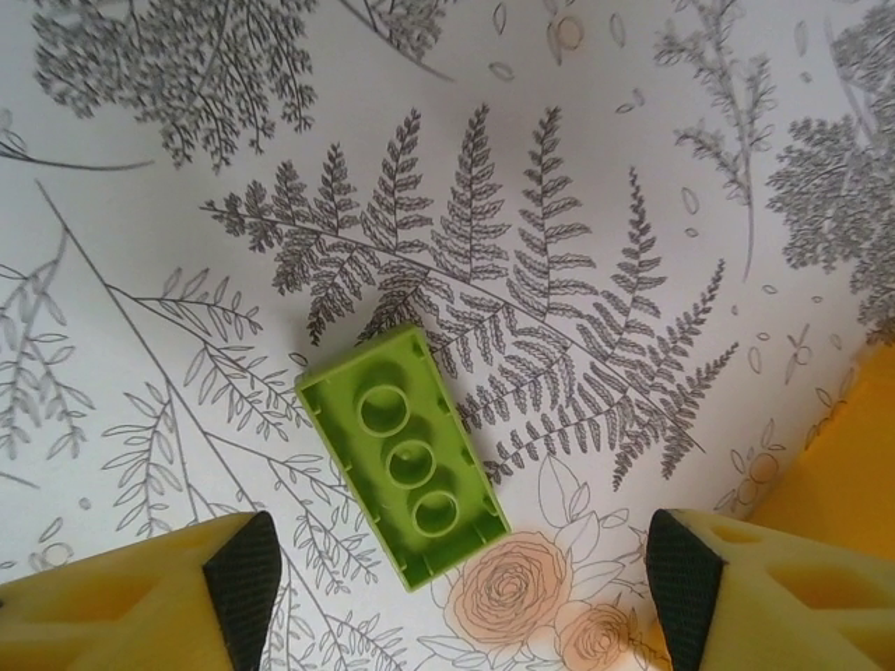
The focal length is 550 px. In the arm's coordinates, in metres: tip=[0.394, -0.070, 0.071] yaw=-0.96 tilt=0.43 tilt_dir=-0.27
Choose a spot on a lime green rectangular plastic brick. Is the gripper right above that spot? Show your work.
Lime green rectangular plastic brick: pixel (381, 408)
Where the gripper would land: (401, 444)
Error right in the image ≈ -0.004 m
Error up in the image ≈ 0.009 m
Image right, in the arm's axes = (cos(yaw), sin(yaw)) = (cos(-0.96), sin(-0.96)) = (0.574, -0.819)
Image up, in the arm's axes = (-sin(yaw), cos(yaw)) = (0.819, 0.574)
Move = error right · image right + error up · image up = -0.004 · (0.574, -0.819) + 0.009 · (0.819, 0.574) = (0.005, 0.008) m
Target = tip + move = (0.394, -0.070) + (0.005, 0.008) = (0.399, -0.062) m
Distance to move = √(0.005² + 0.008²) = 0.009 m
Lined up (within 0.02 m)? 0.009 < 0.02, so yes
